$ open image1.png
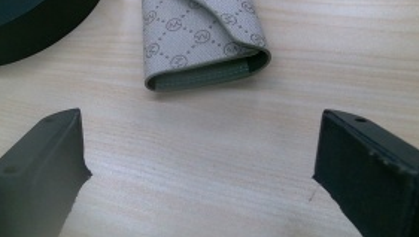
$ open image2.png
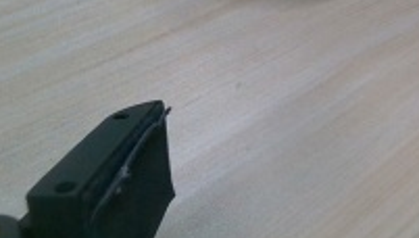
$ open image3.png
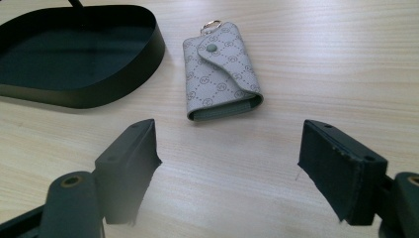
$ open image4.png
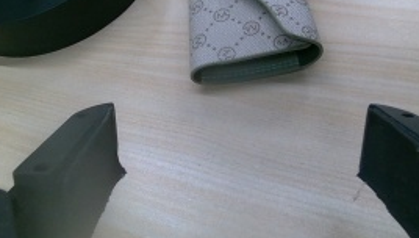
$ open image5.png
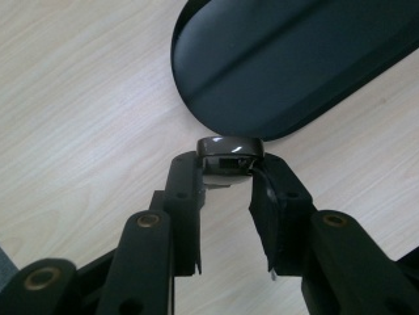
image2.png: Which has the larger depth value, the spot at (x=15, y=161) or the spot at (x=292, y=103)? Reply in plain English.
The spot at (x=292, y=103) lies farther out.
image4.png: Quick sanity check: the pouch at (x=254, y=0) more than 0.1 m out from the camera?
Yep
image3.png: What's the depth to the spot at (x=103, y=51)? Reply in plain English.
It's roughly 0.283 m from the lens.
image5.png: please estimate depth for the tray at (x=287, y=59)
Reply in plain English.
0.280 m, roughly.
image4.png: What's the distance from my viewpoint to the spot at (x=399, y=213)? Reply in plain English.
Roughly 0.085 m.
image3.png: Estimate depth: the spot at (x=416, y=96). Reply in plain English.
Maybe 0.166 m.
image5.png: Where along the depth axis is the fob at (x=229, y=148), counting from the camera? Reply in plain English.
0.096 m, roughly.
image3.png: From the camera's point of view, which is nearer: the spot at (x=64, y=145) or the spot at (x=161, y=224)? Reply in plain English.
The spot at (x=161, y=224) is closer to the camera.
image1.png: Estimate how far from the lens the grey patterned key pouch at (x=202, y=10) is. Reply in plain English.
It's about 0.172 m away.
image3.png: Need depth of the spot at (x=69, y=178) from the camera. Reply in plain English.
The camera is 0.064 m from the spot at (x=69, y=178).
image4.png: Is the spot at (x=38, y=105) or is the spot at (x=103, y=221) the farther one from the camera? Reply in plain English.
the spot at (x=38, y=105)
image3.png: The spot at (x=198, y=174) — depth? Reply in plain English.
I'd estimate 0.163 m.
